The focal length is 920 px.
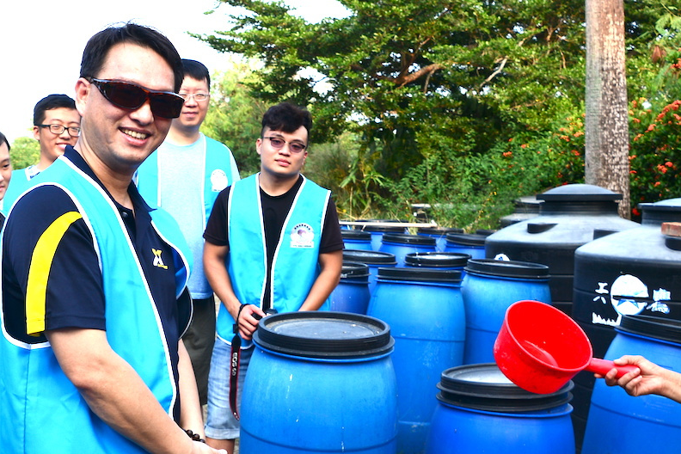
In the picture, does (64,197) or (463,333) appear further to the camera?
(463,333)

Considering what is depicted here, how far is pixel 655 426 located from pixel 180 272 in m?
2.30

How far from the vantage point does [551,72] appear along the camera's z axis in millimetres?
21936

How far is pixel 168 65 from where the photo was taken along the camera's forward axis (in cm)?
207

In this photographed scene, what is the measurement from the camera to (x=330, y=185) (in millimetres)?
21864

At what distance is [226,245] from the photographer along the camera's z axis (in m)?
4.36

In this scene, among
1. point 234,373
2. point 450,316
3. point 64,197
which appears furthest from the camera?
point 450,316

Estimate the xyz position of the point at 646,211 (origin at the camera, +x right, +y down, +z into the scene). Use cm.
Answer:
(158, -6, 518)

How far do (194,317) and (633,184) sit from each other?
6.65 meters

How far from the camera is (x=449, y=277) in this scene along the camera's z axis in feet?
18.2

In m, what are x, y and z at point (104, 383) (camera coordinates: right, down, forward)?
(-0.48, 0.31, 1.80)

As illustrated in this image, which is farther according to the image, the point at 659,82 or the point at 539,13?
the point at 539,13

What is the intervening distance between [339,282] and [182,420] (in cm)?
358

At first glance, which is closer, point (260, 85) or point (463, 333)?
point (463, 333)

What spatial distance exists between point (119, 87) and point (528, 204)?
23.0 feet

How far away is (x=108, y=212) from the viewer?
194 centimetres

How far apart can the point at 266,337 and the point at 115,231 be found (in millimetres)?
1776

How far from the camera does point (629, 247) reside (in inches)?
186

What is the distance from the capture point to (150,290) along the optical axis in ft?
6.60

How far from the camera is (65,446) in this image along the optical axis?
6.07ft

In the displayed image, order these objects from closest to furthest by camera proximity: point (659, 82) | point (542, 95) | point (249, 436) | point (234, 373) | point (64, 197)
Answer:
point (64, 197) → point (249, 436) → point (234, 373) → point (659, 82) → point (542, 95)

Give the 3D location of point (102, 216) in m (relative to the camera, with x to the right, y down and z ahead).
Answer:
(-0.50, -0.02, 1.92)

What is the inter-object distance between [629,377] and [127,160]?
1.56 m
